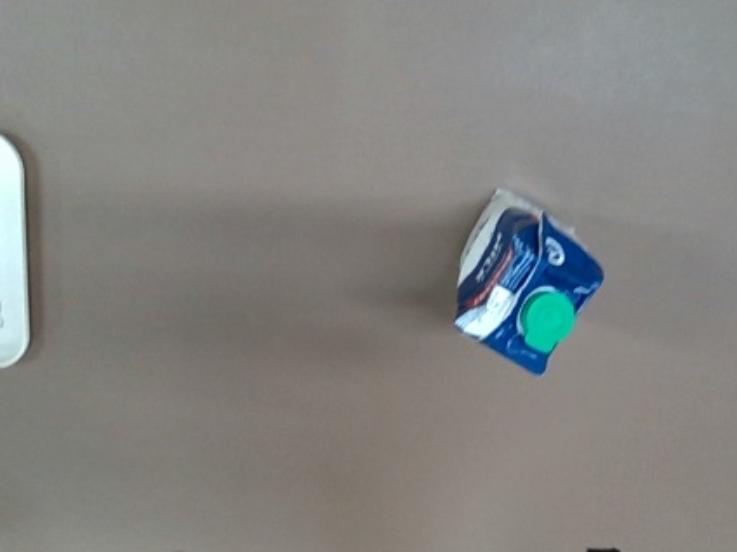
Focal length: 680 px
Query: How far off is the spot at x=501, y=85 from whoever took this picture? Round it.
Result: approximately 0.55 m
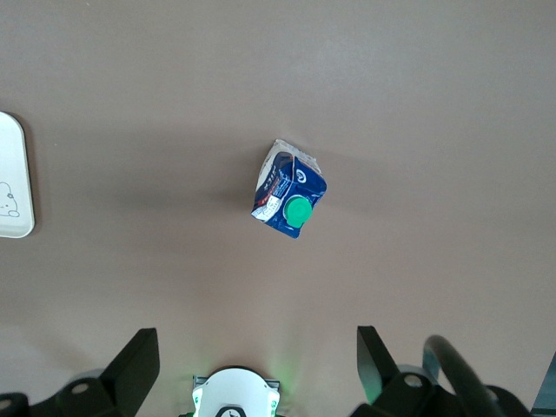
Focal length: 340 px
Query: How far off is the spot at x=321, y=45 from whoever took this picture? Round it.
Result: approximately 0.52 m
